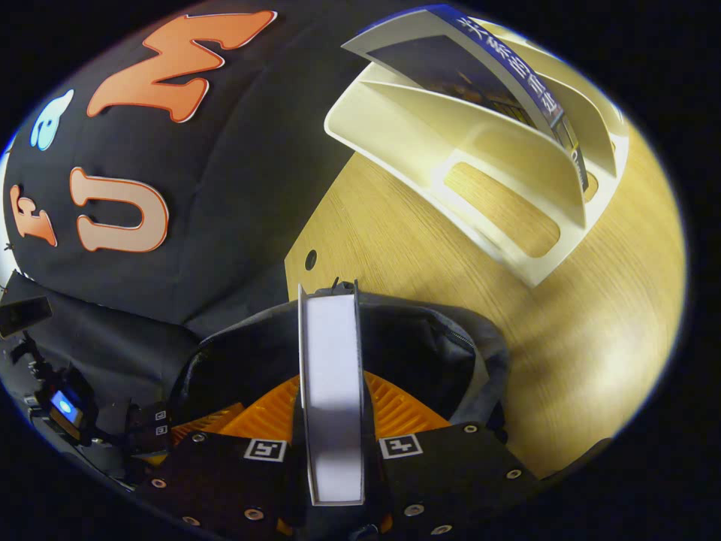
Where along the depth axis is the point at (378, 382), counting from the camera? Answer in a sentence. In camera coordinates, the point at (378, 382) has a depth of 5 inches.
What is the distance between the camera and the point at (410, 266)? Answer in a sentence. The point at (410, 266) has a depth from the camera of 14 inches.
How far away does the point at (330, 213) sit from the point where this was shot? Answer in a sentence. Seen from the camera, the point at (330, 213) lies at a depth of 23 inches.
Which one is deeper in the image, the point at (178, 323) or the point at (155, 170)? Answer in a sentence. Of the two, the point at (155, 170) and the point at (178, 323), the farther is the point at (178, 323).
Depth reading at the point at (350, 152)? Answer in a sentence. Looking through the camera, the point at (350, 152) is about 21 inches away.
